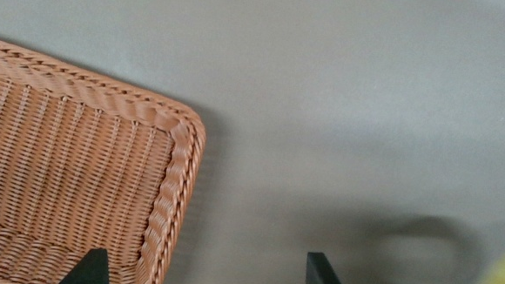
left or right to line up w/ the brown basket at x=72, y=160?
Left.

Find how much the brown basket at x=72, y=160 is above or below the end effector axis, per the wrist camera.
Up: 0.021 m.

Along the gripper's forward direction, how far do the fingertips have left to the brown basket at x=72, y=160?
About 0.231 m.

